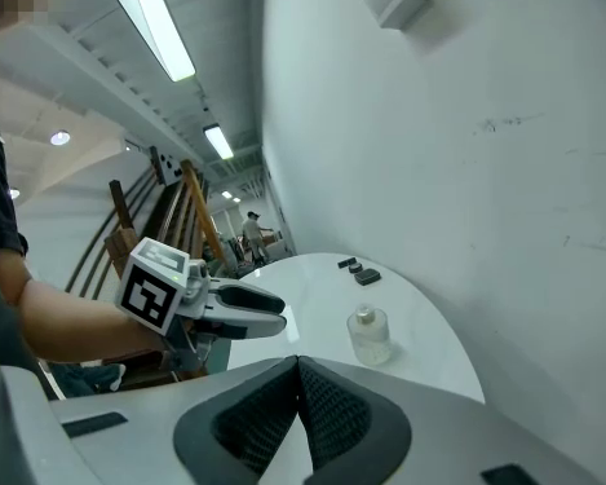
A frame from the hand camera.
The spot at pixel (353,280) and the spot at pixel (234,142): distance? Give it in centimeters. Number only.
357.2
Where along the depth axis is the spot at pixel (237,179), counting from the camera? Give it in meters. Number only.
3.816
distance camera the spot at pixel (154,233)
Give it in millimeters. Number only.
3153
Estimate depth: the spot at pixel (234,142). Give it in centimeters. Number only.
328.2
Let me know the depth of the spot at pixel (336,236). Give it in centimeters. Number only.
106.3
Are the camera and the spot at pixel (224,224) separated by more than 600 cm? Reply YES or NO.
NO
